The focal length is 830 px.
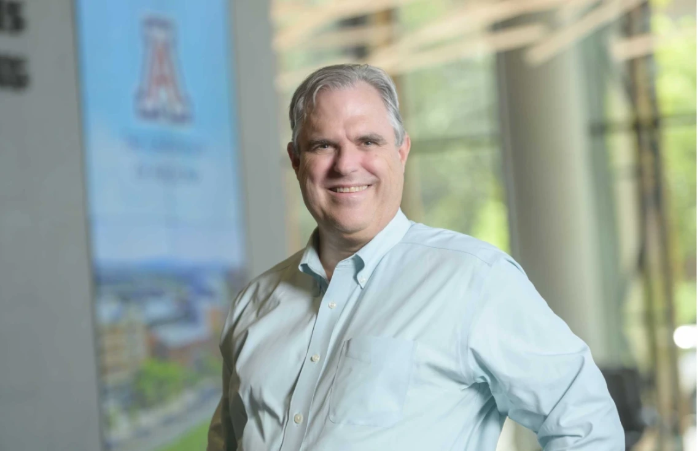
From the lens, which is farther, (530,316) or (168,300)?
(168,300)

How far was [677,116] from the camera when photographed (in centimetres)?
833

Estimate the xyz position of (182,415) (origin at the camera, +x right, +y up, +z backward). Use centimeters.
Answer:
(-87, -99, -430)

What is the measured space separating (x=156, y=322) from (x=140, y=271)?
0.27 m

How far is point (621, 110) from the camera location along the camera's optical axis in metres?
8.70

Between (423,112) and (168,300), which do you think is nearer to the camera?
(168,300)

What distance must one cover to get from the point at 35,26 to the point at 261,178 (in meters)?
1.96

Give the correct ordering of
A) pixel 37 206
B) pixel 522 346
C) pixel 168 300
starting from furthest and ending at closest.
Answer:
pixel 168 300 > pixel 37 206 > pixel 522 346

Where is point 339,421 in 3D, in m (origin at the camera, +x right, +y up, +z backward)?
(-0.02, -0.36, -1.53)

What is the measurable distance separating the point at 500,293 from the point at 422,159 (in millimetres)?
8504

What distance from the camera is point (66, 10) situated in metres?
3.63

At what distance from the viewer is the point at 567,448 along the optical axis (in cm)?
148

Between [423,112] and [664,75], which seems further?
[423,112]

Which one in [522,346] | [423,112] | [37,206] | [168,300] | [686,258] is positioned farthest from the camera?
[423,112]

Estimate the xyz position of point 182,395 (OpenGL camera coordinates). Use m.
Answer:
(-0.88, -0.89, -4.34)

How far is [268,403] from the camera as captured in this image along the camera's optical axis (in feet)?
5.37

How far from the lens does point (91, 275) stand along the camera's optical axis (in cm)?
366

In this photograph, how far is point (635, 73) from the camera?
860 centimetres

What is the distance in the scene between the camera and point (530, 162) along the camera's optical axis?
29.4 ft

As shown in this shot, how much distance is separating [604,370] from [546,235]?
296 centimetres

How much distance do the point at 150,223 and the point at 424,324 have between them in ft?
9.32

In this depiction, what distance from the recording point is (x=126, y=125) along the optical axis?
159 inches

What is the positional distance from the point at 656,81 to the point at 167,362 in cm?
628
